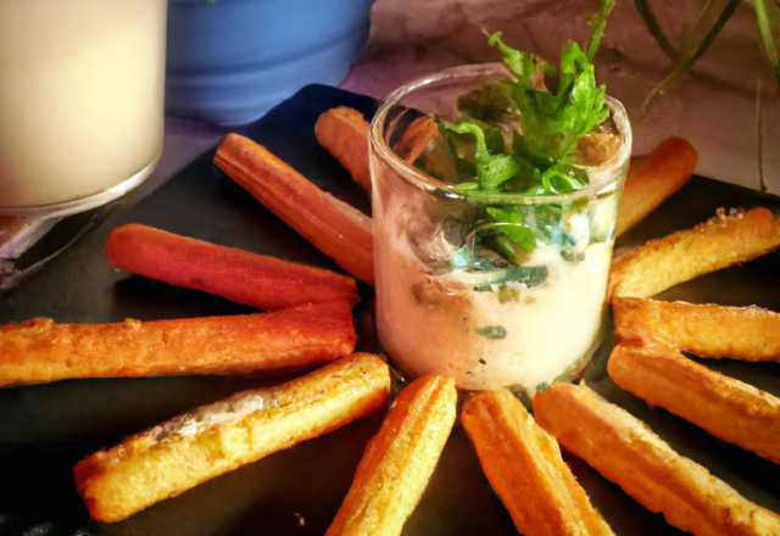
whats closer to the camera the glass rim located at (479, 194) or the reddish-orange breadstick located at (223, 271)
glass rim
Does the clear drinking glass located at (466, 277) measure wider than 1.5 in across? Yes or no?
Yes.
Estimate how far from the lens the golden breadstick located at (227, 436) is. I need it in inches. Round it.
9
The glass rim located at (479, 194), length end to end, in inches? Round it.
2
